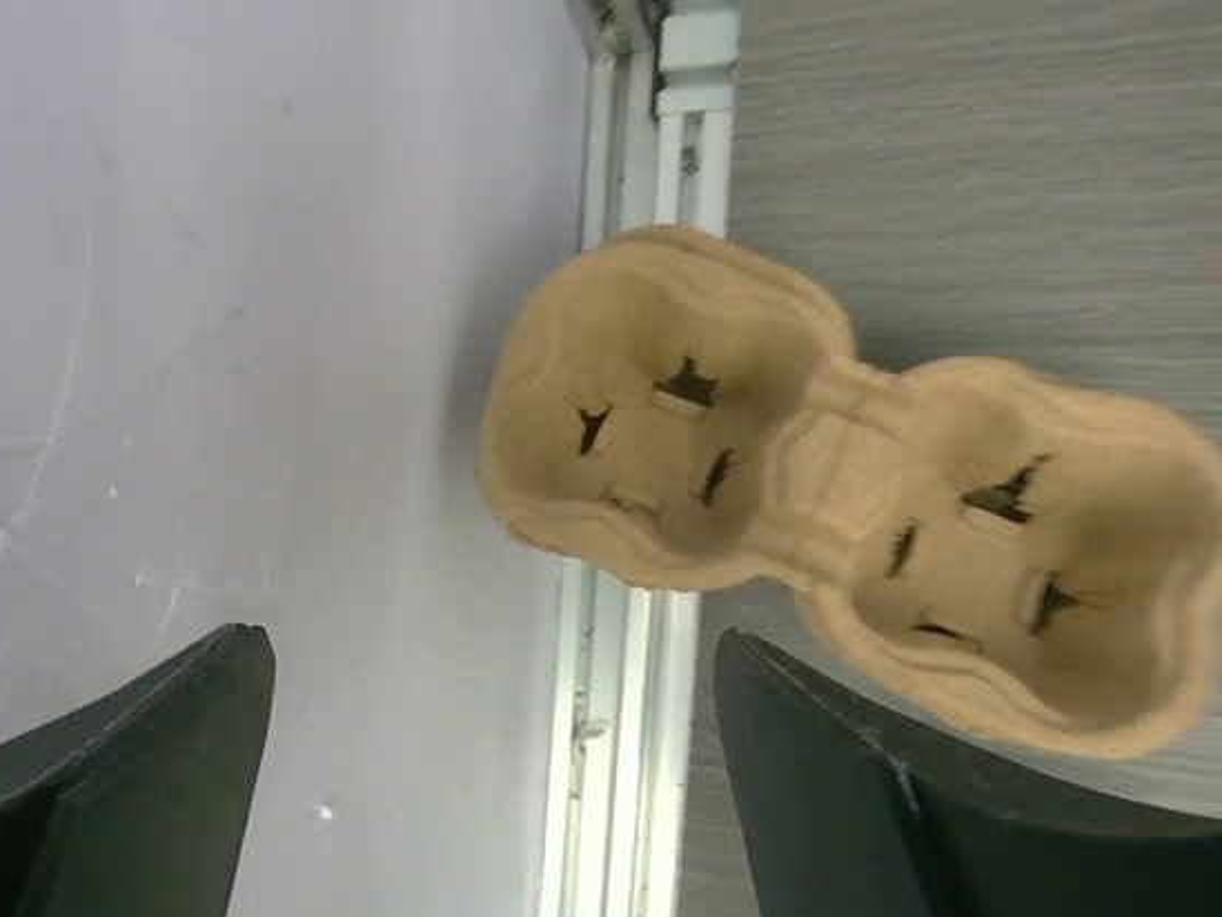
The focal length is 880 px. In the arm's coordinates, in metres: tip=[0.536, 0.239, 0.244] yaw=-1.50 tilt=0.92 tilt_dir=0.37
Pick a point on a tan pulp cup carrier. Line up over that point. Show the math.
Tan pulp cup carrier: pixel (991, 533)
Spot straight below the gripper: (698, 575)
Offset right in the image ≈ 0.098 m
Offset up in the image ≈ 0.018 m
Image right, in the arm's axes = (cos(yaw), sin(yaw)) = (cos(-1.50), sin(-1.50)) = (0.071, -0.997)
Image up, in the arm's axes = (-sin(yaw), cos(yaw)) = (0.997, 0.071)
Move = offset right × image right + offset up × image up = 0.098 × (0.071, -0.997) + 0.018 × (0.997, 0.071) = (0.025, -0.096) m
New position = tip + move = (0.536, 0.239) + (0.025, -0.096) = (0.561, 0.143) m
Length of the move = √(0.025² + (-0.096)²) = 0.099 m
Lined up before the move (within 0.02 m)? 0.099 ≥ 0.02, so no
